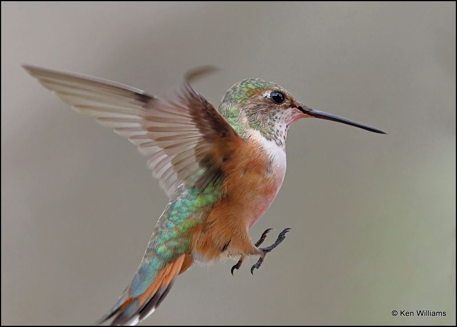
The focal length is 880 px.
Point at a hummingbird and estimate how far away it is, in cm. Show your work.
Position in the image: (194, 170)
Endpoints: (188, 73), (203, 262)
Size in the image = √((203 − 188)² + (262 − 73)²) = 190 px
Real size ≈ 3.5 cm
Depth = focal length × real size ÷ size in the image = 880 × 3.5 ÷ 190 = 16.2 cm
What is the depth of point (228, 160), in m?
0.160
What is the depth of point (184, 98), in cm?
13.9
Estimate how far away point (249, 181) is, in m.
0.163
